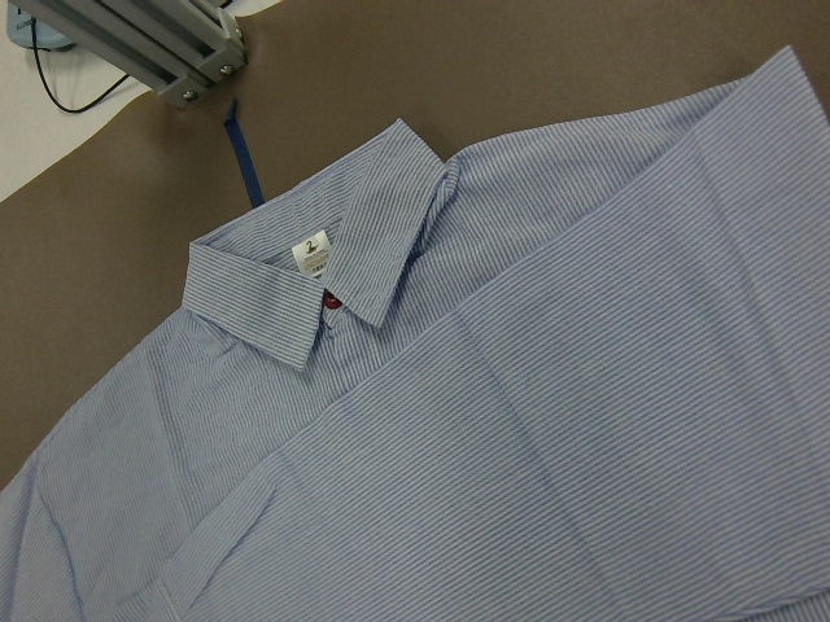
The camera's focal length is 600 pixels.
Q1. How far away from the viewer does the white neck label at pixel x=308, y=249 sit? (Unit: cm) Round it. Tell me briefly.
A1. The z-distance from the camera to the white neck label at pixel x=308, y=249 is 37 centimeters.

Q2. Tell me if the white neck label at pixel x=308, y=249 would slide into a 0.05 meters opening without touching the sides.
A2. Yes

